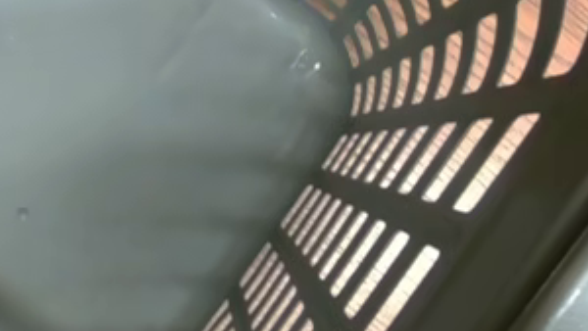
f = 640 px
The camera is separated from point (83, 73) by 34.2 centimeters.
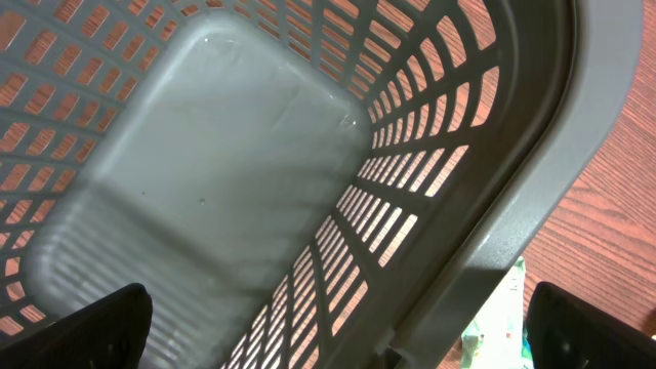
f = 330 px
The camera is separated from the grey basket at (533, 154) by 9.9 centimeters.
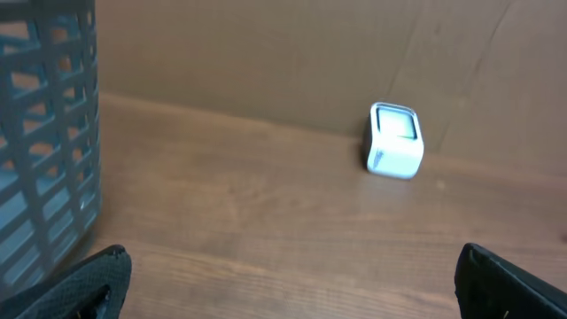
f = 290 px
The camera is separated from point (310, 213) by 38.6 centimeters.
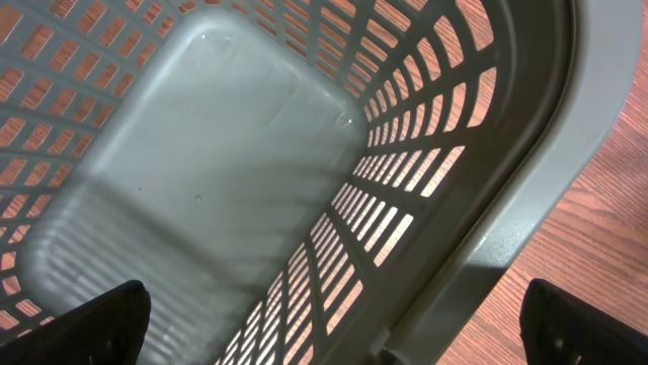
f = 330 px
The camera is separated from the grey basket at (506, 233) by 9.9 centimeters.
